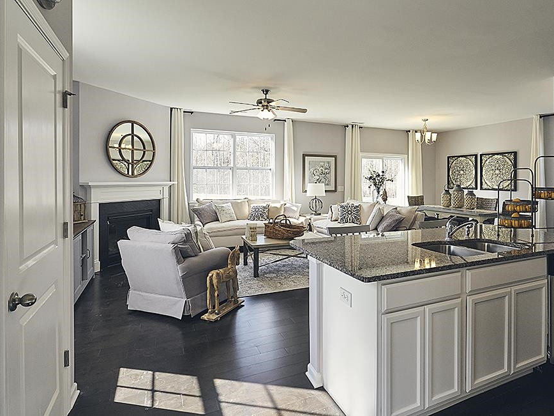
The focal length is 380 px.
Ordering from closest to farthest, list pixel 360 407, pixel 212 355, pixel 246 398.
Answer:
pixel 360 407 → pixel 246 398 → pixel 212 355

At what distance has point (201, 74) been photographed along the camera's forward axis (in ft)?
16.0

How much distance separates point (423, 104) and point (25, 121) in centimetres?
603

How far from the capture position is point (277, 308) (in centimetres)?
389

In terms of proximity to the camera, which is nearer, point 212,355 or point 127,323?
point 212,355

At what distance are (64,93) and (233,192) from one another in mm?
5804

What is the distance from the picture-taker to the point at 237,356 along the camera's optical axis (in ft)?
9.38

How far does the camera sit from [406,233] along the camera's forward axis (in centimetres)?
315

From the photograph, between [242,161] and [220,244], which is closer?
[220,244]

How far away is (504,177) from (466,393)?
709 cm

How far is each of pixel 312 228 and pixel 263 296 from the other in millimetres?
2667

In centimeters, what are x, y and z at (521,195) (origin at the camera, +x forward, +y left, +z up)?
(776, -532, 26)

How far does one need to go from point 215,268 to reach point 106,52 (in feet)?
8.38

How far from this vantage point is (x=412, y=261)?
2028 millimetres

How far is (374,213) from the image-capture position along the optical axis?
251 inches

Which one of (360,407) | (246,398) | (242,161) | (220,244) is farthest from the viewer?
(242,161)

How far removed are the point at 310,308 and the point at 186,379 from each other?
3.13 feet

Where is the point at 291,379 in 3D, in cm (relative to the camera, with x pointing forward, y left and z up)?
(249, -10, -113)

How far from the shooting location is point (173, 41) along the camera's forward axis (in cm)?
375

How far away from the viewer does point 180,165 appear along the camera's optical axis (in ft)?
23.8

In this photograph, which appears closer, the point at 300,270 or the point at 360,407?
the point at 360,407

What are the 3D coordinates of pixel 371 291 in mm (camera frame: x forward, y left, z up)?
(1820, -465, -408)

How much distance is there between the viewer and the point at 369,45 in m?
3.62
